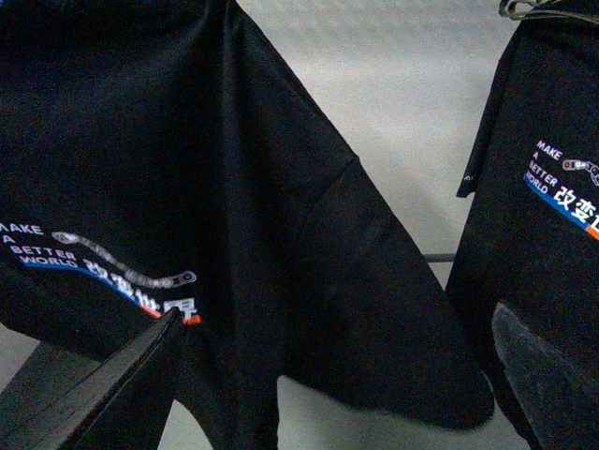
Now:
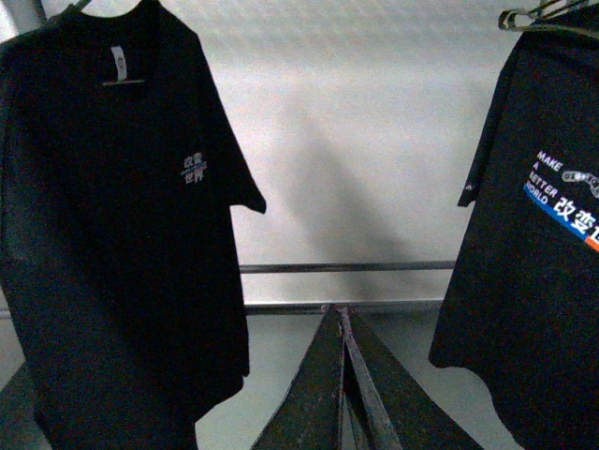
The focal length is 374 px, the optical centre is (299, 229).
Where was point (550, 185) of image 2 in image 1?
[550, 174]
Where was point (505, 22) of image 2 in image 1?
[506, 9]
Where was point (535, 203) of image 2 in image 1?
[535, 193]
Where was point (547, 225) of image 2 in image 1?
[547, 215]
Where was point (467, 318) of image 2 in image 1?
[468, 310]
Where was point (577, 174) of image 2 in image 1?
[577, 163]
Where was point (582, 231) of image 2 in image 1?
[583, 219]
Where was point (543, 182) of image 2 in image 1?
[543, 171]
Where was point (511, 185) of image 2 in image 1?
[511, 175]
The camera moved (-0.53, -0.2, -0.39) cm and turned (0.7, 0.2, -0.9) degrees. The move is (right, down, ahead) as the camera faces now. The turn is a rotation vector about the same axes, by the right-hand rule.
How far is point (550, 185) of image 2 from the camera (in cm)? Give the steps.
In image 1: (550, 174)
Lens distortion: small
Corrected for the turn = (550, 174) rotated by (-0.7, -0.2, 0.9) degrees = (548, 183)
Disparity in x = 548 − 550 = -2 px, too small to triangulate
Estimated depth ≈ 58.0 cm
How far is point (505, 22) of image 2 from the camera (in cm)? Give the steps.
In image 1: (506, 9)
Lens distortion: small
Corrected for the turn = (506, 9) rotated by (-0.7, -0.2, 0.9) degrees = (506, 19)
Disparity in y = 19 − 22 = -3 px, too small to triangulate
Estimated depth ≈ 55.4 cm
